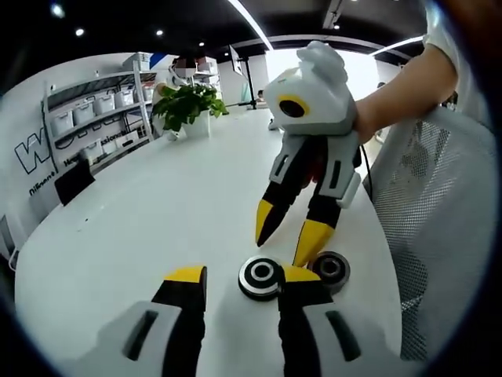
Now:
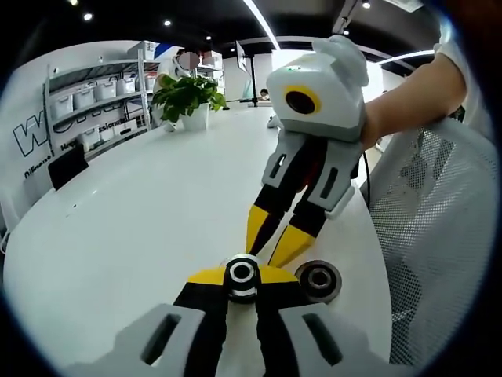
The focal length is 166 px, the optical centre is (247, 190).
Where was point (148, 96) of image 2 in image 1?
[147, 106]
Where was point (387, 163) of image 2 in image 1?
[386, 155]
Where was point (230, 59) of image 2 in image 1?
[225, 63]
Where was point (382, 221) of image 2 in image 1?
[386, 211]
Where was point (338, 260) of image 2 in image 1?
[346, 250]
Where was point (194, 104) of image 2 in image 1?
[195, 112]
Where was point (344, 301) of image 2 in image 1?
[355, 288]
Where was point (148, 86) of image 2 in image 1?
[146, 96]
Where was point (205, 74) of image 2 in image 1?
[202, 80]
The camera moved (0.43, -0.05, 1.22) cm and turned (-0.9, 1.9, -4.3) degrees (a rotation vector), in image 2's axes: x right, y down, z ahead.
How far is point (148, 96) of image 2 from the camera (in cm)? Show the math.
In image 1: (147, 106)
Lens distortion: too large to triangulate
Estimated depth ≈ 209.2 cm
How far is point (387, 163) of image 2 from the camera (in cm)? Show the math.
In image 1: (386, 155)
Lens distortion: too large to triangulate
Estimated depth ≈ 19.9 cm
